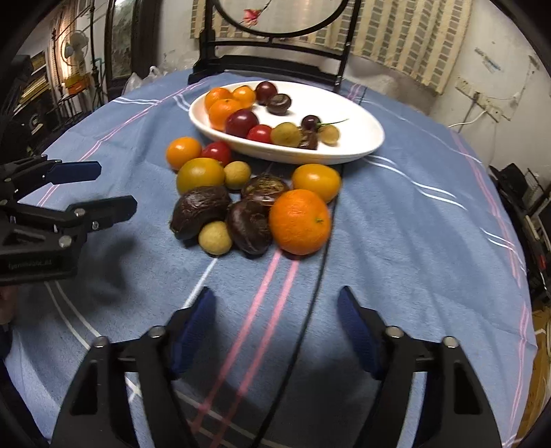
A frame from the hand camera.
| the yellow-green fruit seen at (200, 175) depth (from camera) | 15 centimeters |
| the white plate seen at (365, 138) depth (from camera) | 24 centimeters |
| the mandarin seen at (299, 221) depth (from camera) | 13 centimeters |
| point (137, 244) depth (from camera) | 14 centimeters |
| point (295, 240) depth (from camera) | 13 centimeters |
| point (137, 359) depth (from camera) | 5 centimeters |
